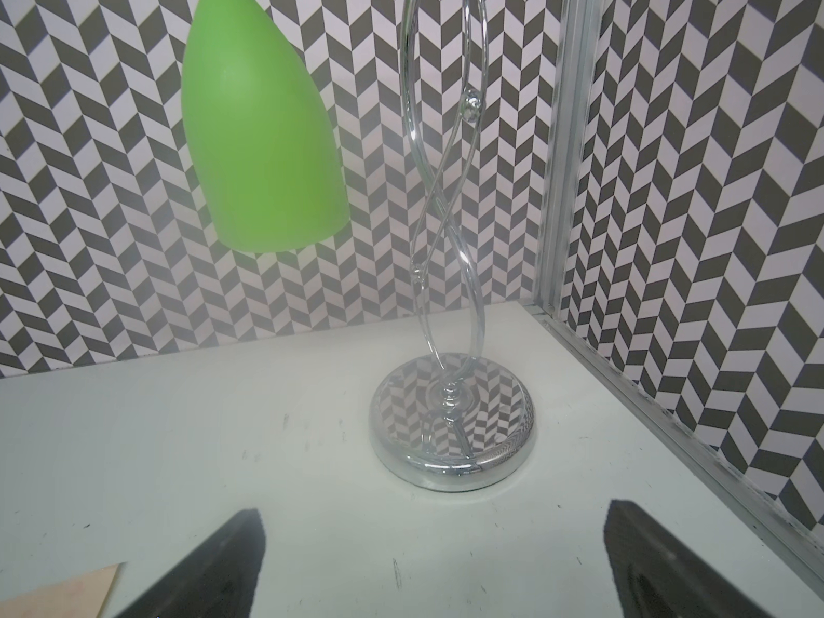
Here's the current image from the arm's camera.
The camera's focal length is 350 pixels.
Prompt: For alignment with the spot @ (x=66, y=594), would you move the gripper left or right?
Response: Left

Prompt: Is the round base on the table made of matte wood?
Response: No, the round base is shiny, mirror-like chrome.

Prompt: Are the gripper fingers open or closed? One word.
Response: Open

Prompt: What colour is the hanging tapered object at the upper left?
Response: It's bright lime green.

